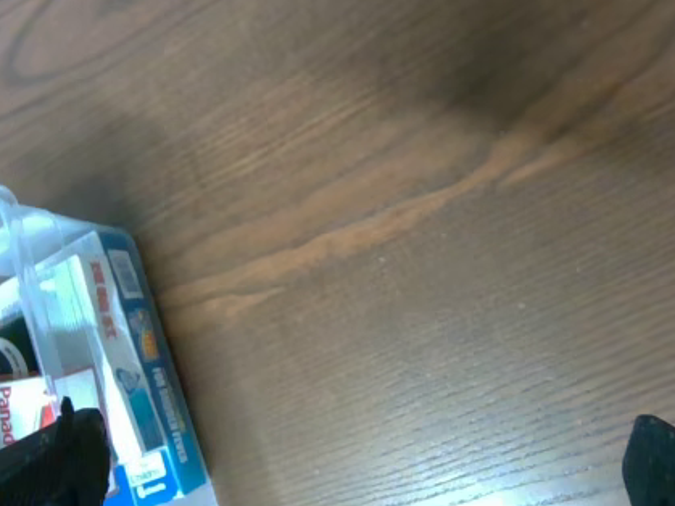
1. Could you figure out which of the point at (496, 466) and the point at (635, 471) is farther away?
point at (496, 466)
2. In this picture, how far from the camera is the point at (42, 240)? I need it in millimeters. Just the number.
301
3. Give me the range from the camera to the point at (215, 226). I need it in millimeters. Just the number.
337
